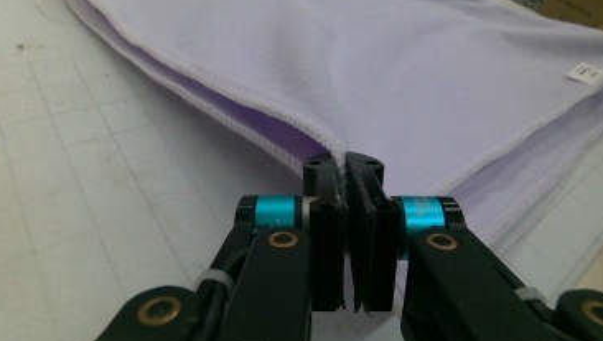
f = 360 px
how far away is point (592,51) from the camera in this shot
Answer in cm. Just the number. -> 29.4
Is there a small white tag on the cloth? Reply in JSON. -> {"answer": "yes"}
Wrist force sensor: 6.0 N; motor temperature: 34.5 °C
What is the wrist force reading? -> 6.0 N
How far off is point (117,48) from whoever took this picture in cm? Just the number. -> 20.6
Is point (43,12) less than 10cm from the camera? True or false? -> false
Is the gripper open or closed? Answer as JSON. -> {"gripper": "closed"}
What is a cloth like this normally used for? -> It is normally used for wiping or drying things.
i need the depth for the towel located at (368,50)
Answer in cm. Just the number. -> 25.6
